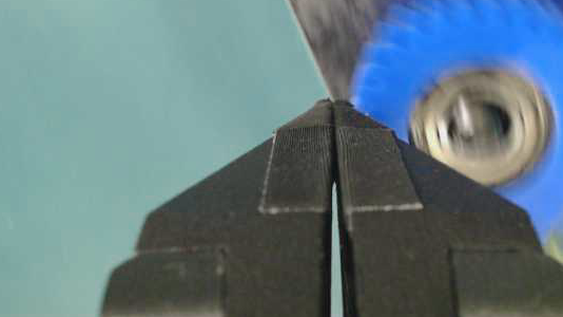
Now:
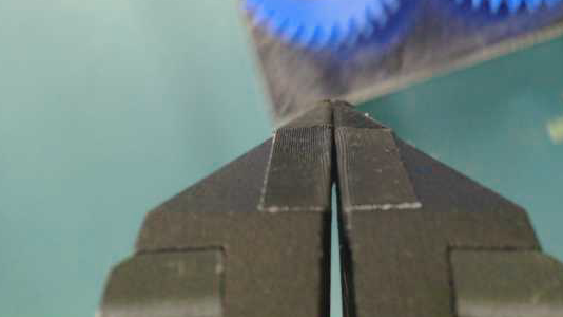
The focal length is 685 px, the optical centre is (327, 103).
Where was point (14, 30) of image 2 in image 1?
[29, 127]
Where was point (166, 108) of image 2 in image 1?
hidden
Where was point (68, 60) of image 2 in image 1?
[105, 160]
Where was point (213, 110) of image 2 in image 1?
hidden
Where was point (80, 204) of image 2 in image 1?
hidden
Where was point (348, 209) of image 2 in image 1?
on the gripper
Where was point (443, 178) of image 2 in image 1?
on the gripper
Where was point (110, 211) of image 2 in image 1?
hidden
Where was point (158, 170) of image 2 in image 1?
hidden
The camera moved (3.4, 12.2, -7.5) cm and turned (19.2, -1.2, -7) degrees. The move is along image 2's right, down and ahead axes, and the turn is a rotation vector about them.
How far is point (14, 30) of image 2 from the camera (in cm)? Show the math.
Same point in image 1: (29, 127)
Lens distortion: small
With the camera's turn undone = (29, 127) rotated by (-19.2, 1.2, 7) degrees = (13, 328)
Parallax in y = 328 - 30 = 298 px
Pixels from centre = 328 - 103 = 225 px
Depth = (focal length * move down - pixels from centre * move ahead) / parallax = (685 * 12.2 - 225 * (-7.5)) / 298 = (8357 - (-1687.5)) / 298 = 10044.5 / 298 = 33.7 cm
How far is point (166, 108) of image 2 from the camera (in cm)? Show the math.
Same point in image 1: hidden, so can't triangulate
Depth by eye: about 31.8 cm
